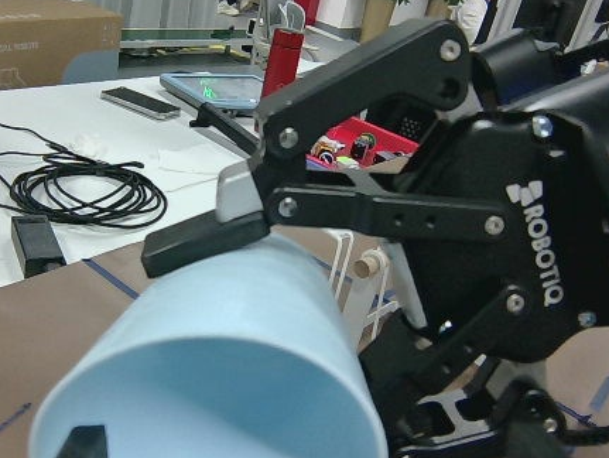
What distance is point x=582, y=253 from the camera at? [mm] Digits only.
196
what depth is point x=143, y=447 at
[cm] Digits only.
15.0
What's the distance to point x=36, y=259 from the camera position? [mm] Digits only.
760
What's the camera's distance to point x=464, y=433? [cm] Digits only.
21.4
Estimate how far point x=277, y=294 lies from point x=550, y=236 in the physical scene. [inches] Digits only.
3.5
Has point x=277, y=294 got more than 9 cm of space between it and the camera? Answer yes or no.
yes
